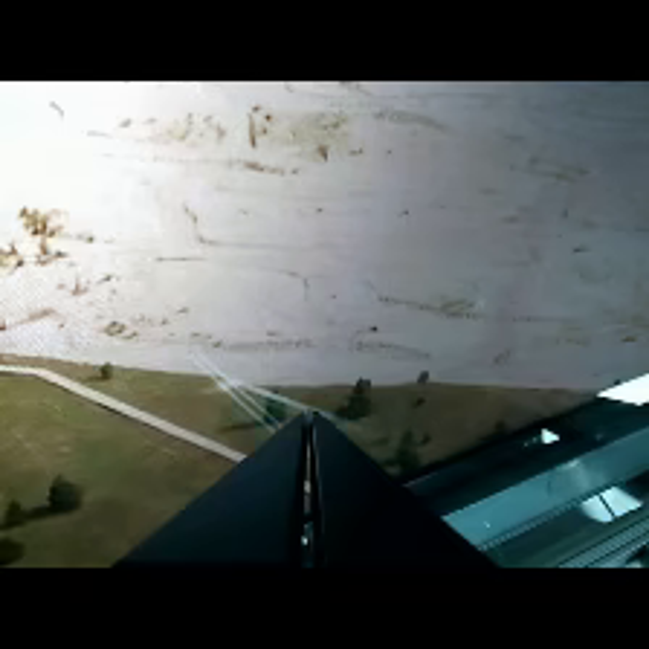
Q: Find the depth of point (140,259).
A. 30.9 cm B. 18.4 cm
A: A
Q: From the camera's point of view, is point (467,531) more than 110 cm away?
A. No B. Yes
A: A
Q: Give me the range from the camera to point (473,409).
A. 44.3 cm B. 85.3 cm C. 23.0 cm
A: A
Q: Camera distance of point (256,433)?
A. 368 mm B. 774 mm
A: A
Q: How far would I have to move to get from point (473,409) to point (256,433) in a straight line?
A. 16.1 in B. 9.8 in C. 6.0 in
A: C
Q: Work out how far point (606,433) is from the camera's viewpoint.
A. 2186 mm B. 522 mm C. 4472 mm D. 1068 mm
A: B
